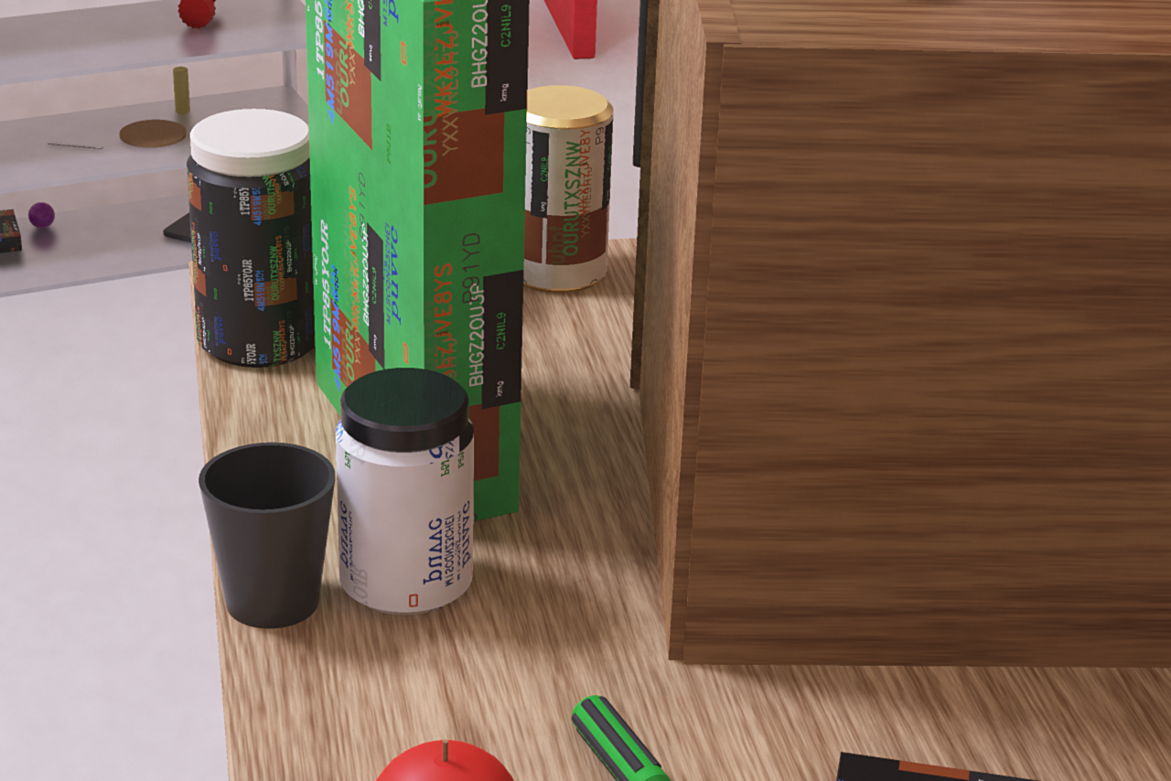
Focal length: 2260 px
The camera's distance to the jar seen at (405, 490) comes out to one hundred eleven centimetres.
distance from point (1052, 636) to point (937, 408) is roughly fifteen centimetres
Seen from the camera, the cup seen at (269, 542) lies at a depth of one hundred ten centimetres.
